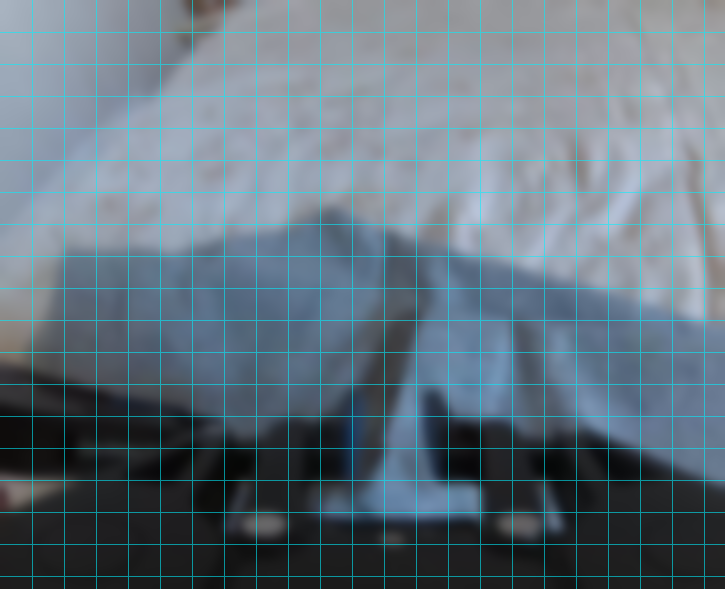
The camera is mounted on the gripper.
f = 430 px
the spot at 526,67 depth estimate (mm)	421
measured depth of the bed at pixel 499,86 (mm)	406
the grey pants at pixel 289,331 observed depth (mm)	280
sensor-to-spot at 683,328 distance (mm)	200
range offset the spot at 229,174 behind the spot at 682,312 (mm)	230
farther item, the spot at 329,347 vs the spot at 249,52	spot at 249,52
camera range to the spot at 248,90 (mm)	569
